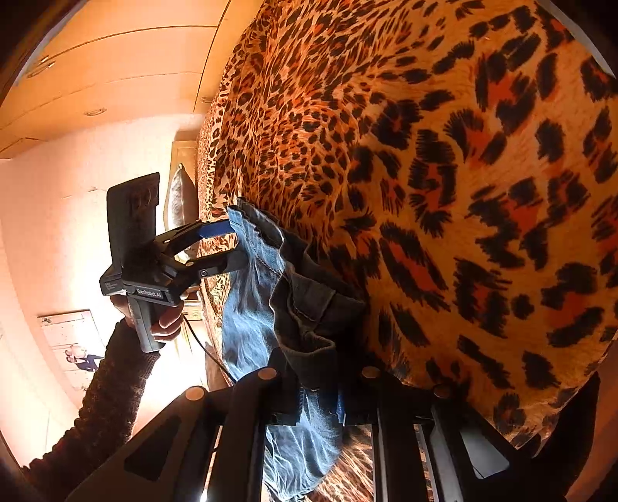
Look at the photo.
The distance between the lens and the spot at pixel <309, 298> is 4.3 inches.
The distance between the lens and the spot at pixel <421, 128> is 2.5 inches.
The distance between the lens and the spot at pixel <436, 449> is 2.0 inches.
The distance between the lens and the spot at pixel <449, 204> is 2.5 inches.
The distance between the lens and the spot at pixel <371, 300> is 3.8 inches.
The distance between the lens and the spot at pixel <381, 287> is 3.6 inches.
